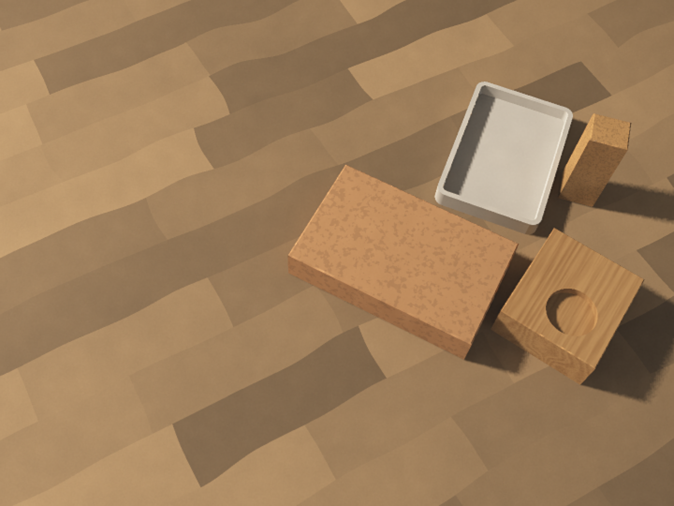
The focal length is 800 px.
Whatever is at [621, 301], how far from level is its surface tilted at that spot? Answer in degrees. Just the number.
0
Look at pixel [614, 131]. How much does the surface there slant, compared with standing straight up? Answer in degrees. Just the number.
90
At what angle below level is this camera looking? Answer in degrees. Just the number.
61
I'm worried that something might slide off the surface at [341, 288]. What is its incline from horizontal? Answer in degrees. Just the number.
90
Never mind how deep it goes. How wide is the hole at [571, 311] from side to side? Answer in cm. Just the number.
3
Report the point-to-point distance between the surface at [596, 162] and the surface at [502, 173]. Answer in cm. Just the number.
6
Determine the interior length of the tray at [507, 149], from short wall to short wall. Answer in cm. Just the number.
9
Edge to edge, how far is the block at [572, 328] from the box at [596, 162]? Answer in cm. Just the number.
4
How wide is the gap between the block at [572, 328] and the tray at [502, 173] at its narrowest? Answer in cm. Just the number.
1
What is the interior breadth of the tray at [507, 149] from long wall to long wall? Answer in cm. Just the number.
6
